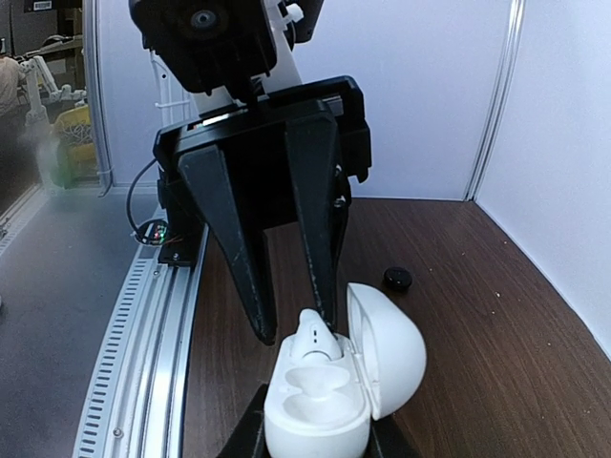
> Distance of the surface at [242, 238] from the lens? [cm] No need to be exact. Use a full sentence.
The distance from the camera to the surface at [242, 238] is 11 cm.
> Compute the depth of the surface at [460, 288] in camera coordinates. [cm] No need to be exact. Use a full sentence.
Relative to the camera, the surface at [460, 288] sits at a depth of 54 cm.
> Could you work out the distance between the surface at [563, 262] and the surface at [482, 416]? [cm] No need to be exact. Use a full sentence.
The distance from the surface at [563, 262] to the surface at [482, 416] is 43 cm.
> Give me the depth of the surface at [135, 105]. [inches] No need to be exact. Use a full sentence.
Measured from the camera, the surface at [135, 105] is 25 in away.
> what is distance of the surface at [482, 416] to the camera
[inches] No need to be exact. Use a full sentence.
Along the camera's viewing axis, the surface at [482, 416] is 13 in out.
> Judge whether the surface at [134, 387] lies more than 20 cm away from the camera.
Yes
